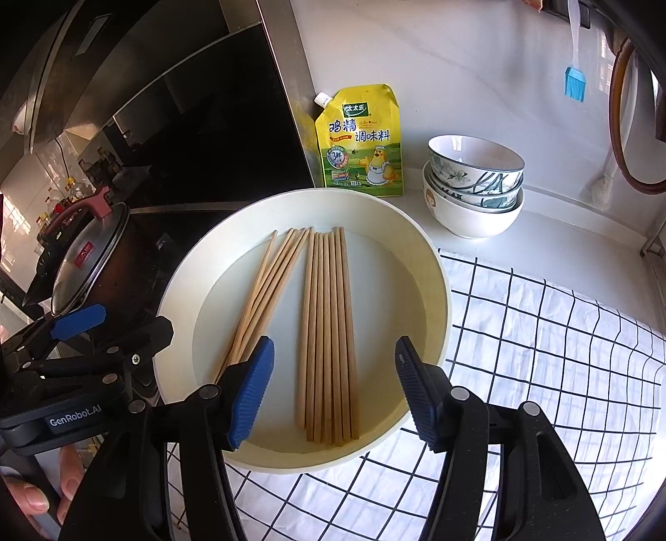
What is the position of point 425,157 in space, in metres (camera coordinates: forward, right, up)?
(0.332, 0.134, 0.188)

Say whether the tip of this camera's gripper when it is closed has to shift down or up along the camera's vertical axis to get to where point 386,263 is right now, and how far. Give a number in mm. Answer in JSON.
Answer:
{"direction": "up", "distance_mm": 59}

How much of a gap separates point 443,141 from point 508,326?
23.2 cm

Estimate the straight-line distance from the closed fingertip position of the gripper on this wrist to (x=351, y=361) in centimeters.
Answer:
10.1

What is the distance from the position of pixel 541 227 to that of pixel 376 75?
1.085ft

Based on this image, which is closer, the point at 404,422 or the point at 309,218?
the point at 404,422

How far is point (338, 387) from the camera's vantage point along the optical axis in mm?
212

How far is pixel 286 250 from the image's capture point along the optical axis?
1.020 ft

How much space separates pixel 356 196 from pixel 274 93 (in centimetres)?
16.9

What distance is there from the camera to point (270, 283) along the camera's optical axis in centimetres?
28.9

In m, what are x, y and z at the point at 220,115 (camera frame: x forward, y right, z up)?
(0.286, -0.166, 0.244)

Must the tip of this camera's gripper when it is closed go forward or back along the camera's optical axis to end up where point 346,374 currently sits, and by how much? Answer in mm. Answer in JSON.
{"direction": "forward", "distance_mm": 88}

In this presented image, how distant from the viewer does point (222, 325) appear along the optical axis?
10.72 inches

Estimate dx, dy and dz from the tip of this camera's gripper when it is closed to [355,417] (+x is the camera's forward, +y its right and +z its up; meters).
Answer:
(0.065, 0.016, -0.076)

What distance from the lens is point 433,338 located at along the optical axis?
0.20 m

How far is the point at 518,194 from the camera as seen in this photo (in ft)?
0.78

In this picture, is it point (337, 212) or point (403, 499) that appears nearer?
point (403, 499)

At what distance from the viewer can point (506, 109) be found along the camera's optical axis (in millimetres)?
222

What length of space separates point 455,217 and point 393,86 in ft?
0.65

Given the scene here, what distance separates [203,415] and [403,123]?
1.260ft

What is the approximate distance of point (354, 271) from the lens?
279 millimetres

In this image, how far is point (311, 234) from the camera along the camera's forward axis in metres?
0.32

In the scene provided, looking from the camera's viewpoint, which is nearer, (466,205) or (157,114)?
(466,205)

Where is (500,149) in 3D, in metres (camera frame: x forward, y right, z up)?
(0.239, 0.207, 0.168)

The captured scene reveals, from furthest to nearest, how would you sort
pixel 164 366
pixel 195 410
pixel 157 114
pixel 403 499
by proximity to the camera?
1. pixel 157 114
2. pixel 164 366
3. pixel 403 499
4. pixel 195 410

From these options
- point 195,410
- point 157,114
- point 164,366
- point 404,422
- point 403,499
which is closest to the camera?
point 195,410

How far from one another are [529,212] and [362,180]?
0.926 feet
